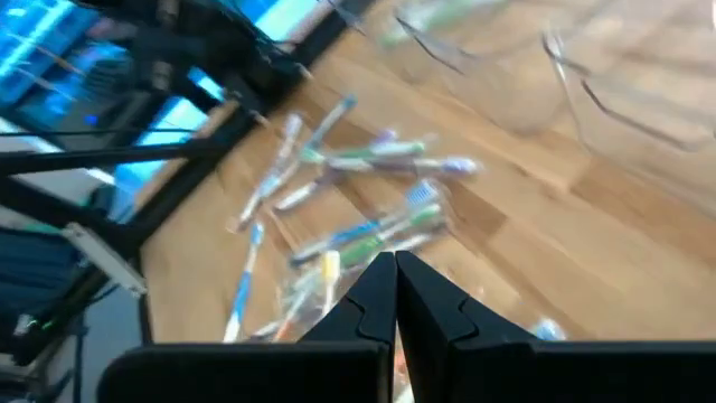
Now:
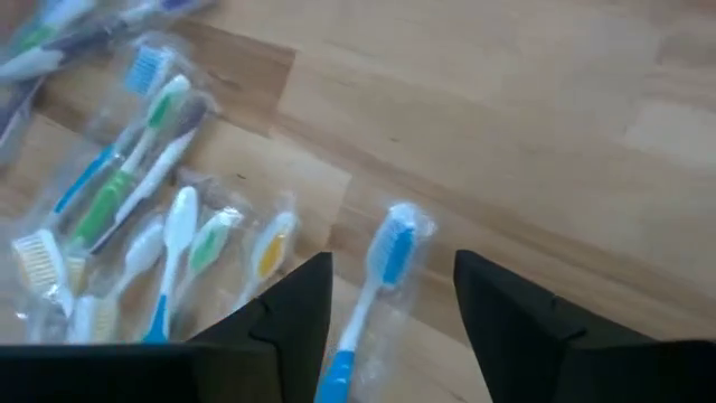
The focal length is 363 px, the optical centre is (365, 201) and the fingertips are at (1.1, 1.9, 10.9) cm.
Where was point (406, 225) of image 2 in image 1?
[549, 332]
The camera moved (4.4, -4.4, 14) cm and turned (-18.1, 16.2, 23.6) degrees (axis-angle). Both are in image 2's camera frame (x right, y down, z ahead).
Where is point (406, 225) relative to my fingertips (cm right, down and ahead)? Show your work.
Match in image 1: (549, 332)
Lens distortion: small
Corrected for the turn = (549, 332) rotated by (18.1, -16.2, -23.6) degrees = (441, 155)
Disparity in y = 155 − 225 = -70 px
Pixels from centre = 155 − 201 = -46 px
Depth = (focal length × move down − pixels from centre × move ahead) ÷ disparity = (363 × (-4.4) − (-46) × 14) ÷ (-70) = (-1597.2 − (-644)) ÷ (-70) = -953.2 ÷ (-70) = 13.6 cm
Right of the camera = (x − centre x) × depth ÷ focal length = (406 − 365) × 13.6 ÷ 363 = 1.5 cm
Down from the camera = (y − centre y) × depth ÷ focal length = (225 − 201) × 13.6 ÷ 363 = 0.9 cm
From the fingertips = (right, down, depth) − fingertips = (1.5, 0.9, 13.6) − (1.1, 1.9, 10.9) = (0.4, -1.0, 2.7) cm
Between the fingers? no
